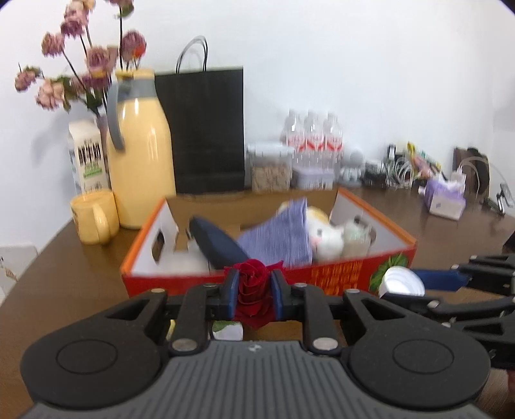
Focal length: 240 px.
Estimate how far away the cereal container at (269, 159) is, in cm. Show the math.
Real size ≈ 10.4 cm
Opposite edges: (250, 167), (291, 167)
Size in the image = 291 - 250 = 41 px
Distance = focal length * real size / size in the image = 240 * 10.4 / 41 = 60.9 cm
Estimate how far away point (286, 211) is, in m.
0.318
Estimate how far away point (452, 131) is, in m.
0.819
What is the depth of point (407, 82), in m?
0.693
